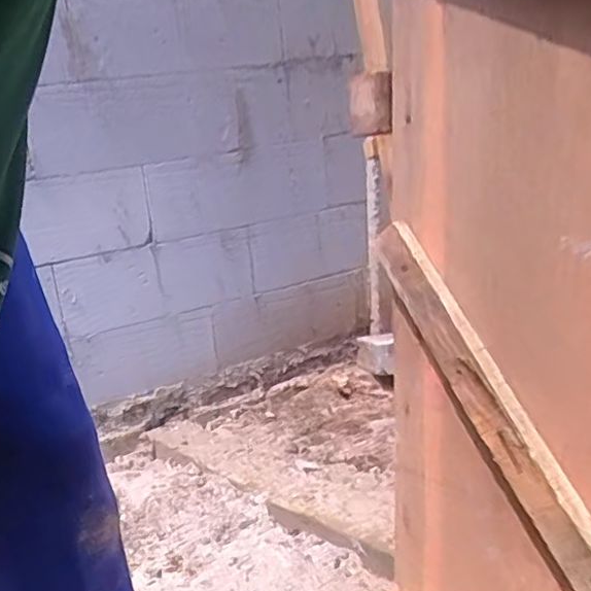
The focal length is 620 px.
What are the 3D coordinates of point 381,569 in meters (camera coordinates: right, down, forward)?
(0.153, 0.484, 1.086)

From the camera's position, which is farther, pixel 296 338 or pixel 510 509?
pixel 296 338

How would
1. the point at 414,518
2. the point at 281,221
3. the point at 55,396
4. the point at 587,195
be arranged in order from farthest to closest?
the point at 281,221 → the point at 414,518 → the point at 587,195 → the point at 55,396

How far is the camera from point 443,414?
732 millimetres

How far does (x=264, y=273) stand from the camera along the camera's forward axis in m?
1.97

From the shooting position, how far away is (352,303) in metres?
2.18

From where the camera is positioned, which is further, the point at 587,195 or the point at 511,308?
the point at 511,308

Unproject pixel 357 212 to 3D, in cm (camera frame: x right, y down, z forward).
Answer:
(16.4, -22.6, 210.8)

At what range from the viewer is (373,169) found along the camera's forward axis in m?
2.04

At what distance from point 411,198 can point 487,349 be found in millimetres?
173

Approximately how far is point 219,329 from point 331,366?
448 mm

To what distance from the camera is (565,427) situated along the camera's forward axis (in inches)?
25.20

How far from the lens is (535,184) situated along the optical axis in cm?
62.7

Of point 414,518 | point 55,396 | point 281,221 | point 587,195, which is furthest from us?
point 281,221

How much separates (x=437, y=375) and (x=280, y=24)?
1400 mm

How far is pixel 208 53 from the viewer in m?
1.80

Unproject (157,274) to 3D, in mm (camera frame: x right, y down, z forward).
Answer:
(-390, -54, 1756)

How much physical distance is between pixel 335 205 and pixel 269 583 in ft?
4.12

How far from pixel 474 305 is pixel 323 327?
57.67 inches

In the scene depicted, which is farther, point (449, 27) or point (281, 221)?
point (281, 221)

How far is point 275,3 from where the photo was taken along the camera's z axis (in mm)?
1854

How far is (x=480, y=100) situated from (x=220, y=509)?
989 millimetres

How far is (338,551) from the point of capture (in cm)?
114.9
